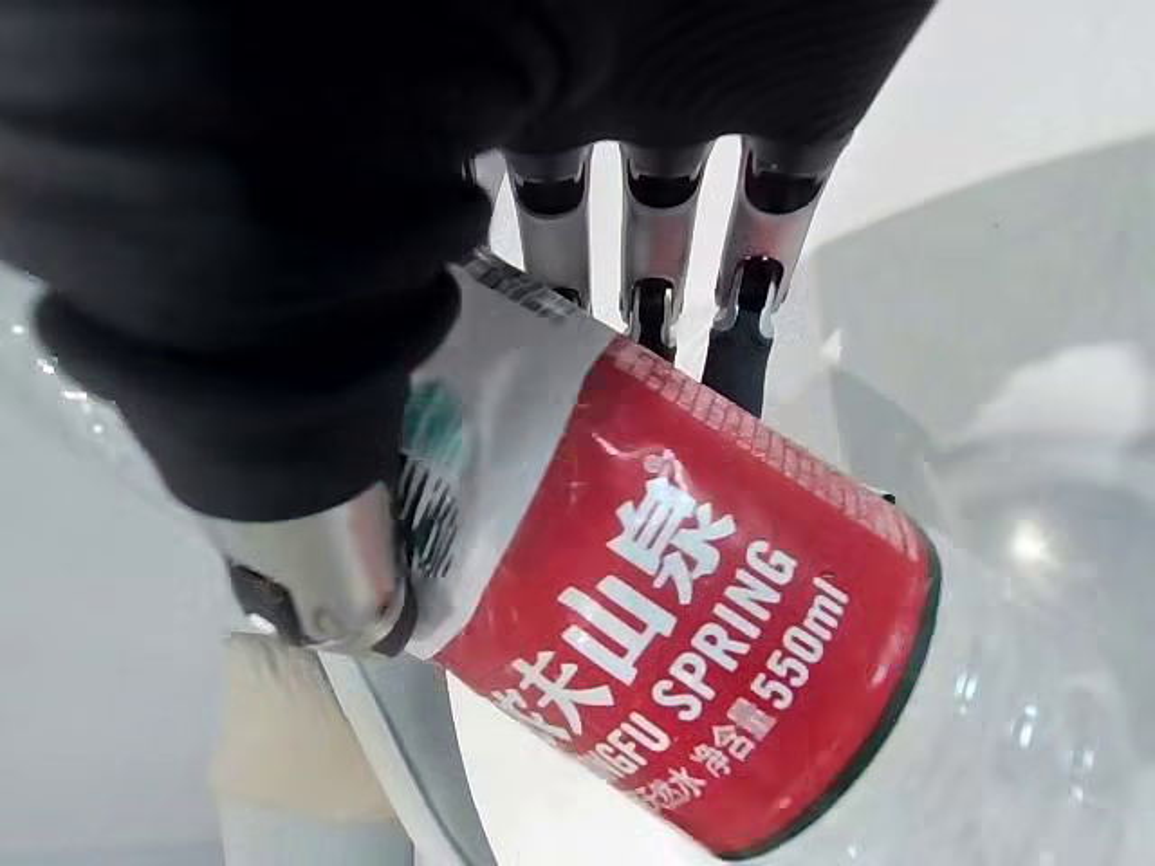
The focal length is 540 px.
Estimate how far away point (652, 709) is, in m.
0.07
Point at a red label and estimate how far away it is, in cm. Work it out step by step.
Location: (699, 617)
Opposite edges: (531, 507), (879, 726)
Size in the image = √((879 − 531)² + (726 − 507)²) = 411 px
True size ≈ 5.3 cm
Depth = focal length × true size / size in the image = 540 × 5.3 / 411 = 7.0 cm
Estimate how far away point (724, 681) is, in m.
0.07
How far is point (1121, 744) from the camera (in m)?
0.08
